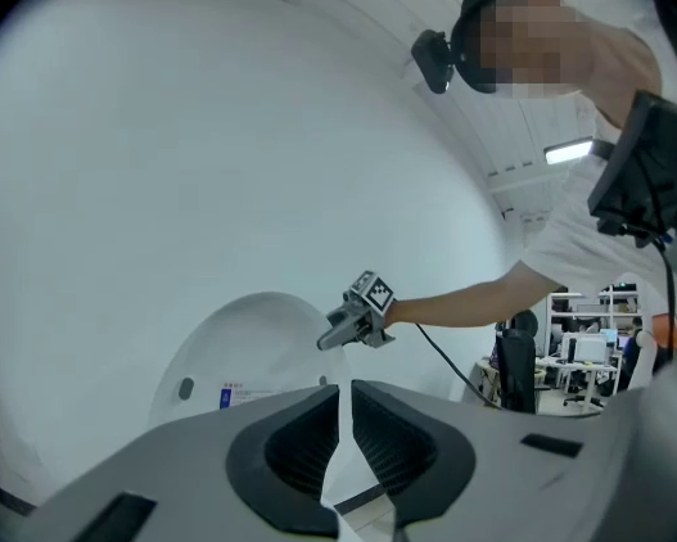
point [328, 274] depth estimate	62 cm.
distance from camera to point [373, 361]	68 cm.
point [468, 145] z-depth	166 cm.
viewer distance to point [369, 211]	75 cm.
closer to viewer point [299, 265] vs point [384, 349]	Point [299, 265].
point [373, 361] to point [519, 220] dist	338 cm.
